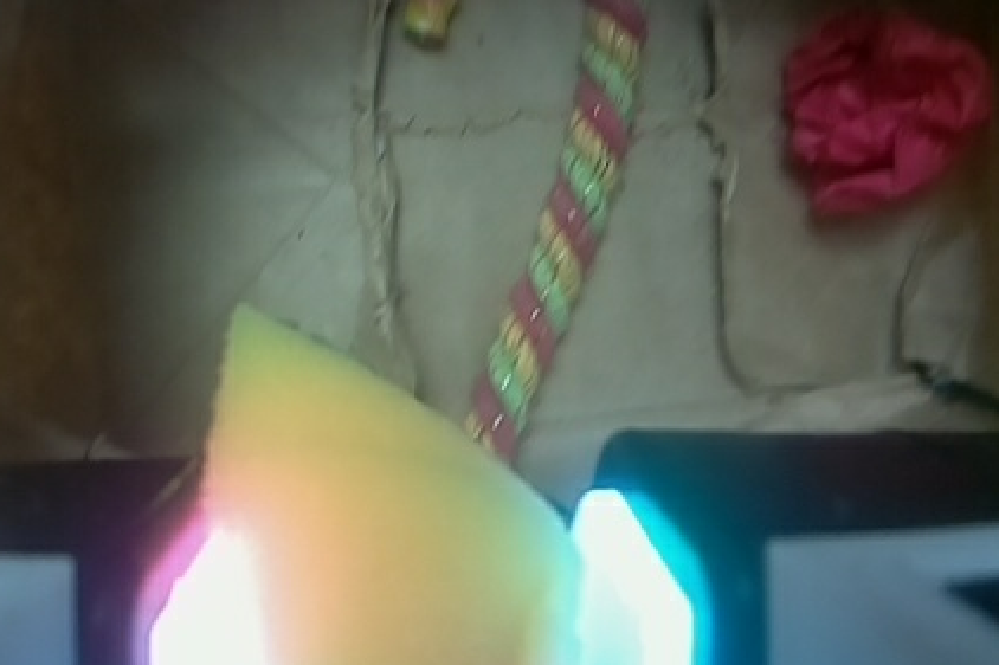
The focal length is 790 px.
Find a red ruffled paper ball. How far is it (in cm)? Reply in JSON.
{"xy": [886, 110], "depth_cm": 20.2}
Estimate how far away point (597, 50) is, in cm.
24.0
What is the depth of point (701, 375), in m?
0.233
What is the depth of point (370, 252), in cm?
23.5
